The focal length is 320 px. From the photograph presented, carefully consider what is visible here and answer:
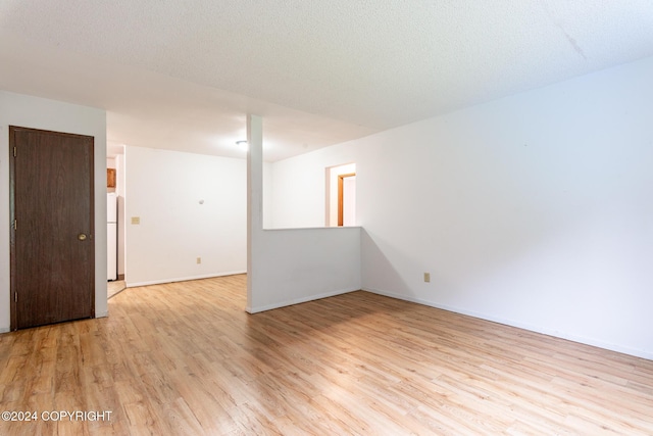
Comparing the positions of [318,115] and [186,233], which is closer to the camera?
[318,115]

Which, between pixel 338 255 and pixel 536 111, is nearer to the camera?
pixel 536 111

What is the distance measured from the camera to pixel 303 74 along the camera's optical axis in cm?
274

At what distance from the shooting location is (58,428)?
1.68 meters

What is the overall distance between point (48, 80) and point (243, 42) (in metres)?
1.98

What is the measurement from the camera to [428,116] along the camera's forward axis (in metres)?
3.97

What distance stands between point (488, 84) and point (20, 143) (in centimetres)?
457

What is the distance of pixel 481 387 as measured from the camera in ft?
6.92

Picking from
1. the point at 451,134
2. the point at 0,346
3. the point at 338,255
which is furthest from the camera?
the point at 338,255

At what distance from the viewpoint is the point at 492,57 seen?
2471mm

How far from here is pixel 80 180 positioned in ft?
11.6

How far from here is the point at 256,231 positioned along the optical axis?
3.82m

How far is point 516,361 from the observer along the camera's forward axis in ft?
8.13

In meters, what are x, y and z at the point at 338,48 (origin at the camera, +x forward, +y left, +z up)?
(2.31, -0.08, 1.22)

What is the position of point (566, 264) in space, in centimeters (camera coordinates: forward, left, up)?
(292, -219, -43)

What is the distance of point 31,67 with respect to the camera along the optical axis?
261 cm

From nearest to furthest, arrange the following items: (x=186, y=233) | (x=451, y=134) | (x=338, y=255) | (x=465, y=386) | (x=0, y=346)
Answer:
(x=465, y=386)
(x=0, y=346)
(x=451, y=134)
(x=338, y=255)
(x=186, y=233)

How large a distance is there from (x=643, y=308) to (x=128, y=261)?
20.8 ft

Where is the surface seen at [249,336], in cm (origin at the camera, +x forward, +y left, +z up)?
(303, 73, -112)

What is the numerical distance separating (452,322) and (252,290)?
2260 mm

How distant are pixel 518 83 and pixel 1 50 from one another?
4.18m

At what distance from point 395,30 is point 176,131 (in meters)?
3.50
